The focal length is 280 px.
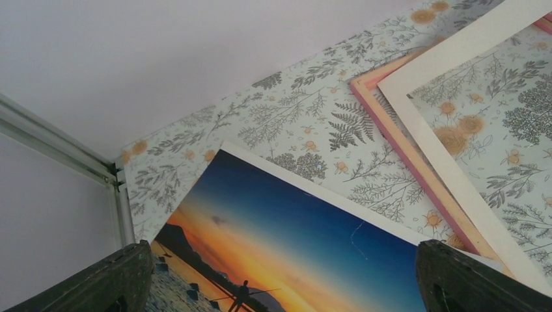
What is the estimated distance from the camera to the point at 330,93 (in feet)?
1.550

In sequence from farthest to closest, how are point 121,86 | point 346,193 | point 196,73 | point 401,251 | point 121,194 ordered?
1. point 121,194
2. point 196,73
3. point 121,86
4. point 346,193
5. point 401,251

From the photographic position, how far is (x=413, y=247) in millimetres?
338

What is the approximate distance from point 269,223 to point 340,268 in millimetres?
108

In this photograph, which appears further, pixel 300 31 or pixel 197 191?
pixel 300 31

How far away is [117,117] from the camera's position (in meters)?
0.456

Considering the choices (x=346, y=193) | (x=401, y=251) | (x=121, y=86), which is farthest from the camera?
(x=121, y=86)

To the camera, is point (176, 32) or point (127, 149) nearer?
point (176, 32)

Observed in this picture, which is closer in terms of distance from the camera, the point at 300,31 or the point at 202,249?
the point at 202,249

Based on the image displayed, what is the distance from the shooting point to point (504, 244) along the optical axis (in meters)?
0.320

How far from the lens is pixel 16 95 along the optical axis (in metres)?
0.365

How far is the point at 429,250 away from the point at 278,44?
0.447 m

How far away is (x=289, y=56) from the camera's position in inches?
19.85

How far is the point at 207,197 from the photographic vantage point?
1.397 feet

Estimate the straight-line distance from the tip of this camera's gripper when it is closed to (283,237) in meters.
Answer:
0.290

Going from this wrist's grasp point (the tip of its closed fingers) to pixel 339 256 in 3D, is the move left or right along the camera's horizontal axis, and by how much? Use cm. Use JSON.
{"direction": "right", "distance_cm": 7.6}

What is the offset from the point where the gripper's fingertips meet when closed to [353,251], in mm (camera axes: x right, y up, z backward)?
(93, -86, -254)

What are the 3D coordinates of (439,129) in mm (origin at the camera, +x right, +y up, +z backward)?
(234, 38, -404)

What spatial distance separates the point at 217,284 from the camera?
363 mm

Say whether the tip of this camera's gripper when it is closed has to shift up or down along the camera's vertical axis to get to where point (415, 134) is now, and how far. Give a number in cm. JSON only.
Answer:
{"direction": "up", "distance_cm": 6.4}

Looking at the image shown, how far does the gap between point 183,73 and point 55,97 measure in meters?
0.176

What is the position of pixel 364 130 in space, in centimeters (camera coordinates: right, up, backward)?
(13.3, 3.7, -42.7)

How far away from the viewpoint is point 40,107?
390 mm

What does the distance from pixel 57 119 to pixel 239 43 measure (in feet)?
0.967

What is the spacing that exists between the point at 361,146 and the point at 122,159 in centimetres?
40.9

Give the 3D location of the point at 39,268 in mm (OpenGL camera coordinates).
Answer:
(-271, -130, -318)

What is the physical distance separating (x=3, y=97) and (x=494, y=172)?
25.09 inches
